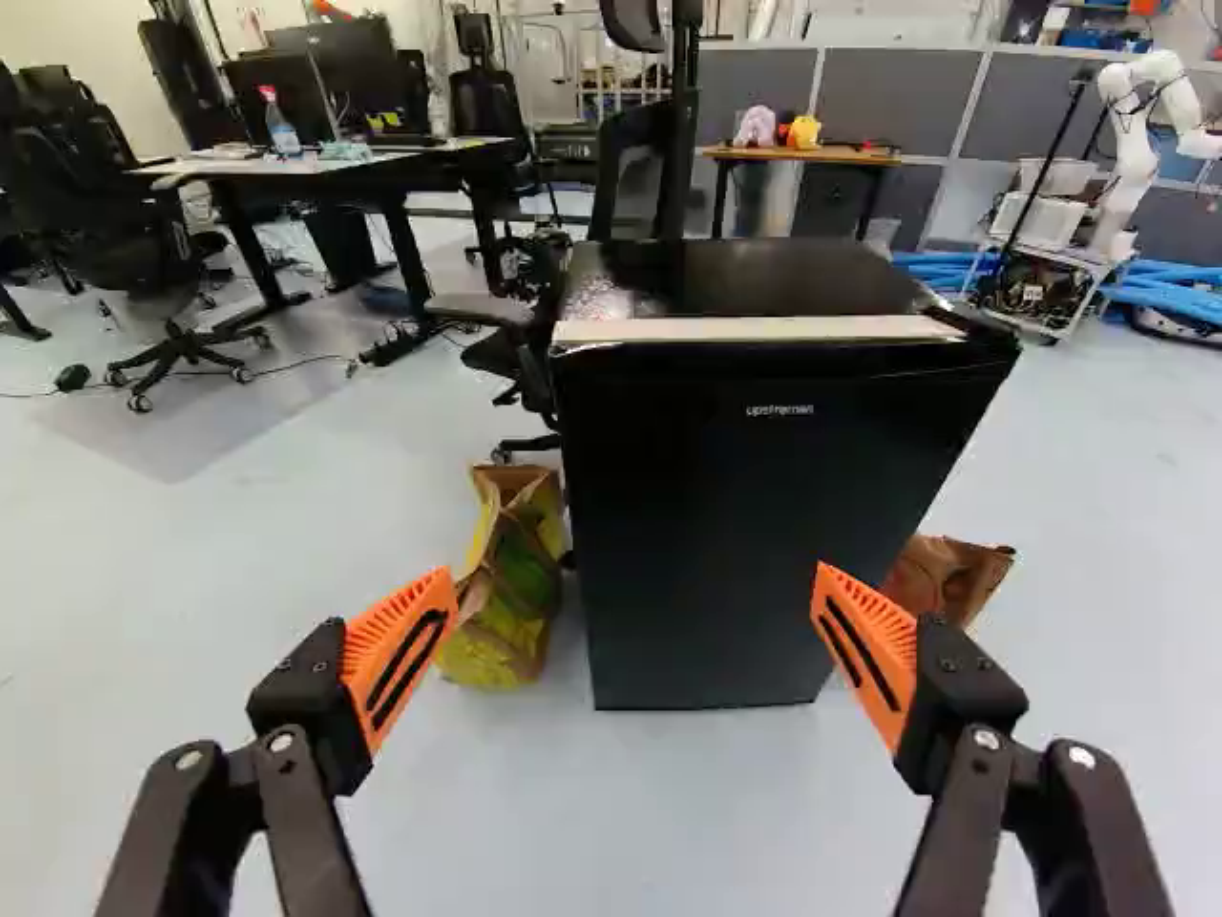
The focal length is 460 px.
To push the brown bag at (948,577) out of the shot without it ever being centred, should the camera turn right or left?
left
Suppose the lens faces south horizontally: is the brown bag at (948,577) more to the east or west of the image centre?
west
